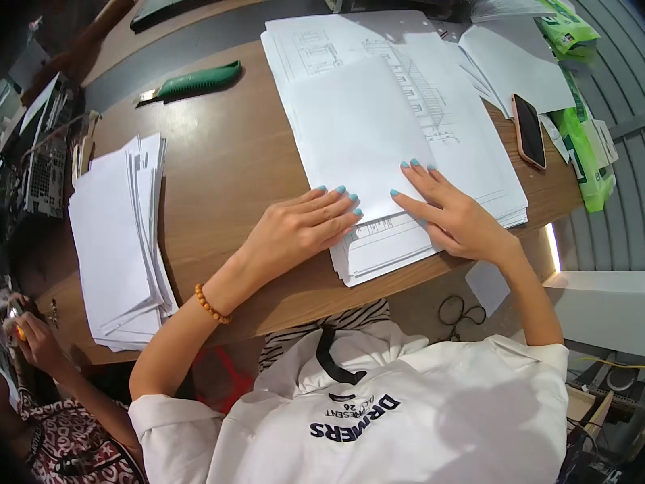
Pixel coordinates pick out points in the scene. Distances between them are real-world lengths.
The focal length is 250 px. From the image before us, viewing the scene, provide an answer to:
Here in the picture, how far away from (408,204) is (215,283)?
228 millimetres

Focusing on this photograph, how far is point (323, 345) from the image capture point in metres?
0.426

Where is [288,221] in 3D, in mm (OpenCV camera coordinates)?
(-30, -18, 222)

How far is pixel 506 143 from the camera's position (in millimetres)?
309

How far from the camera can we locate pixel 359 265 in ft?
0.907

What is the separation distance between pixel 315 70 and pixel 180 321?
1.166 ft

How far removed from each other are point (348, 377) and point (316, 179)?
0.297m

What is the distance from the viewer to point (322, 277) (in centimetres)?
27.7

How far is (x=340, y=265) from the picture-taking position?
0.276 m

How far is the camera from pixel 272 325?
0.273 metres

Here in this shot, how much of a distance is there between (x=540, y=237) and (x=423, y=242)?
1495 mm

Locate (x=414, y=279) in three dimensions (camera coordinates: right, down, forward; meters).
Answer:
(0.112, 0.045, 0.286)

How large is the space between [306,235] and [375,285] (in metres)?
0.109

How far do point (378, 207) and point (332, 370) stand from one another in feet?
0.860

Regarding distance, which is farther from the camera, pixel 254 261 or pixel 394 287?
pixel 394 287

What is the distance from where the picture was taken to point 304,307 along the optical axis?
274 mm

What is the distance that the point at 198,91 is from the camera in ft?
0.931

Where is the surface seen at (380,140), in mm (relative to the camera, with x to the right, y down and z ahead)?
(70, -124, 282)

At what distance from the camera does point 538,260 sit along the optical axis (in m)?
1.143
